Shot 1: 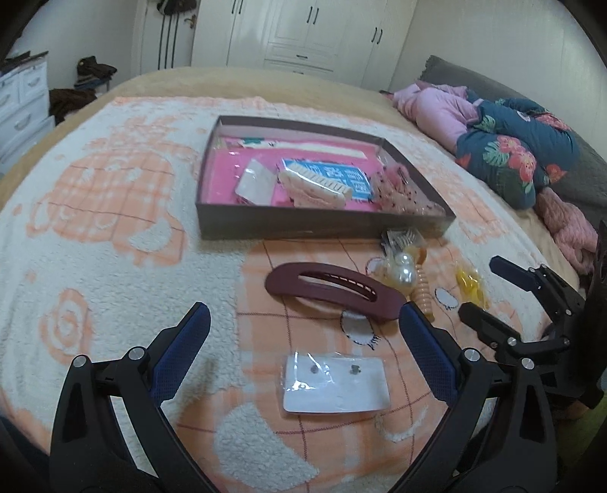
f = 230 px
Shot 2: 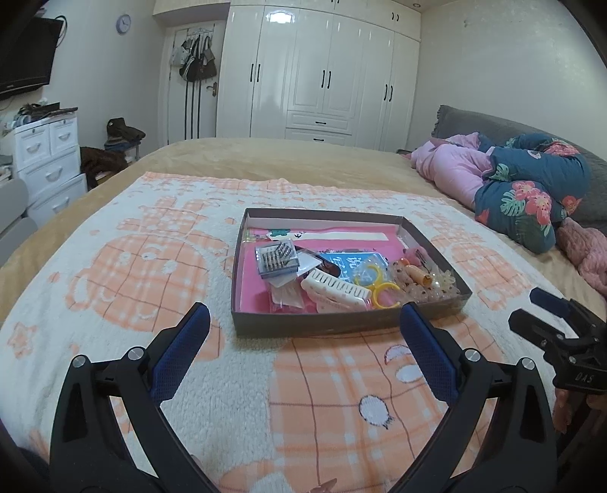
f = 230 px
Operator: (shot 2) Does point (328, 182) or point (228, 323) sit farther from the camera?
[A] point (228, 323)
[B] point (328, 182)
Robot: [B]
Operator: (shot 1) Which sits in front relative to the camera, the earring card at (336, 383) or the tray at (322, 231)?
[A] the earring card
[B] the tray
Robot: [A]
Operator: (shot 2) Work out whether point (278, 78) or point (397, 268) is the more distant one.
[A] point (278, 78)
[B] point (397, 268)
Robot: [A]
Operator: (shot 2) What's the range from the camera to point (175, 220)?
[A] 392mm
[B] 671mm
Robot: [A]
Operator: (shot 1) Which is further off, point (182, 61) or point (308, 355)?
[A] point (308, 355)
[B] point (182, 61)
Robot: [B]
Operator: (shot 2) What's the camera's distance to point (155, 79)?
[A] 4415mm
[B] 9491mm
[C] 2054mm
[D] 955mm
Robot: [C]
